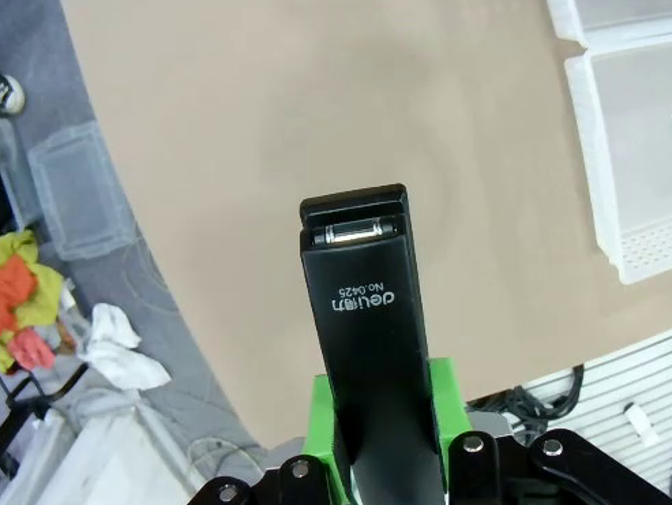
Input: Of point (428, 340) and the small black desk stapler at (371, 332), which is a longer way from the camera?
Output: point (428, 340)
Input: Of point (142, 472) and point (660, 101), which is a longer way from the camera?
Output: point (142, 472)
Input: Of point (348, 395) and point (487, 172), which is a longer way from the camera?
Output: point (487, 172)
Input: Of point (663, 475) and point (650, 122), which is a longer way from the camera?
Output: point (663, 475)
